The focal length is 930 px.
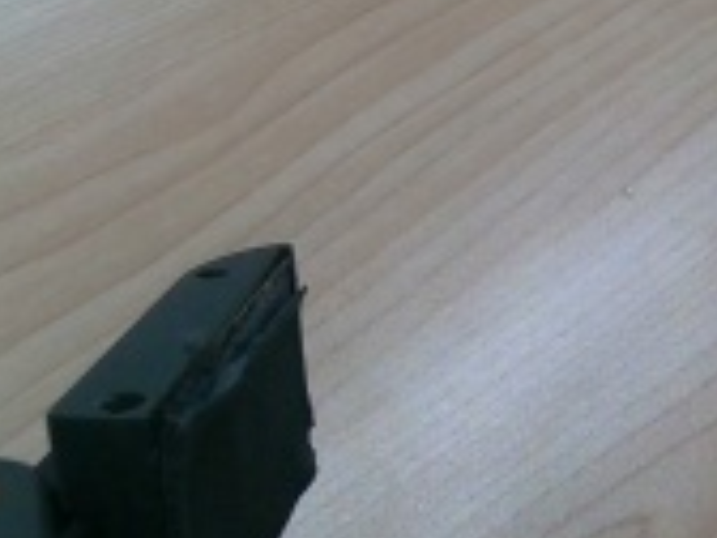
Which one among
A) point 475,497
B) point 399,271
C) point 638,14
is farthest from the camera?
point 638,14

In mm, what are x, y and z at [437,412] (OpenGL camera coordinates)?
(15, -26, -169)

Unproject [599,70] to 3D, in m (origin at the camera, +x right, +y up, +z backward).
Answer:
(0.057, 0.047, -0.215)

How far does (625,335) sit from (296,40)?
0.339ft

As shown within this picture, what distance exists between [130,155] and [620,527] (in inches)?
4.91

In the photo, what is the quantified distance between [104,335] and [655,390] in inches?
4.05

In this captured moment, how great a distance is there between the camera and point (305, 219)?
7.66 inches

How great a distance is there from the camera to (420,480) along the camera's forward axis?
0.533 ft

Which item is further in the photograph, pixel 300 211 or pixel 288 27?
pixel 288 27

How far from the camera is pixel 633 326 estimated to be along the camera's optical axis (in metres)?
0.177

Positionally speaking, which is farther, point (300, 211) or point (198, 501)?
point (300, 211)

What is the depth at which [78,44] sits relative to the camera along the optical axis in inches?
8.80

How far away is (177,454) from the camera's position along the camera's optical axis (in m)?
0.076

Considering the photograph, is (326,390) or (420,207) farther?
(420,207)

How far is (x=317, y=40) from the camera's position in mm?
223

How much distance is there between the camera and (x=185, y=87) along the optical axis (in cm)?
21.6

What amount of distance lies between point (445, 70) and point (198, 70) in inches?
2.16

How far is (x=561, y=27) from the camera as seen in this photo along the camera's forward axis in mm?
223

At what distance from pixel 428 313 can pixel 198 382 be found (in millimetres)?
102

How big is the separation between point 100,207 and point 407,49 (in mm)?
77

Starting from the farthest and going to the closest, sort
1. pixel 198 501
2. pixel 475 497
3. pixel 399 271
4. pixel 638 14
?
pixel 638 14, pixel 399 271, pixel 475 497, pixel 198 501

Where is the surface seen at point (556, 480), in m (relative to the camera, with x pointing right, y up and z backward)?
(0.035, -0.038, -0.160)

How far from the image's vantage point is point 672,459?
0.528ft
